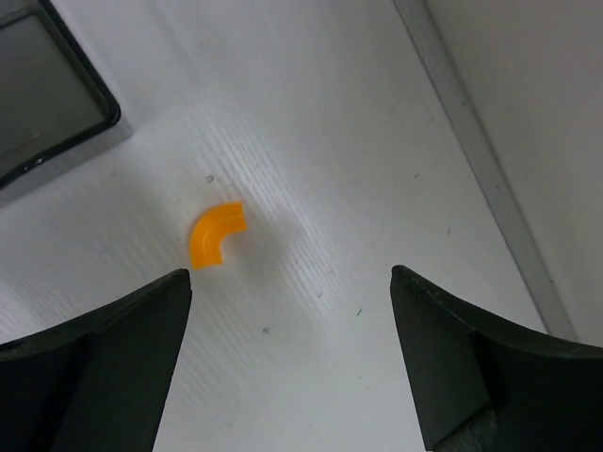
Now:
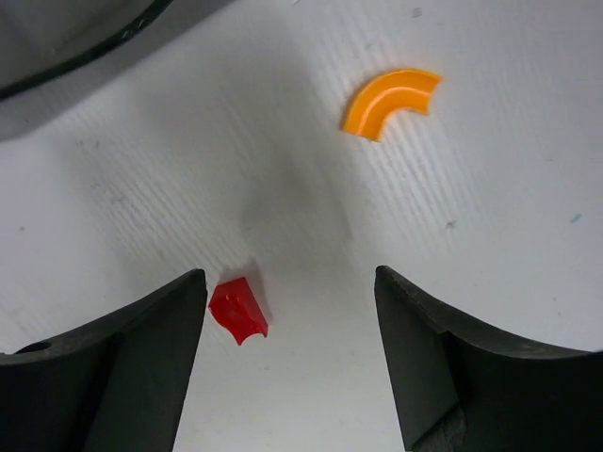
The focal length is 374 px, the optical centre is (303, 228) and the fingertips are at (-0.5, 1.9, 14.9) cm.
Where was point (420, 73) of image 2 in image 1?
[227, 204]
